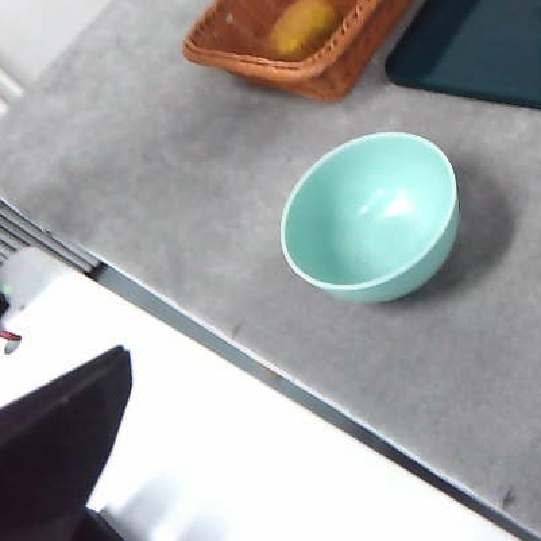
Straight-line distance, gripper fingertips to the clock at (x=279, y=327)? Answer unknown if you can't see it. unknown
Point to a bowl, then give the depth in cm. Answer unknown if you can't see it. (x=373, y=213), 43.8 centimetres
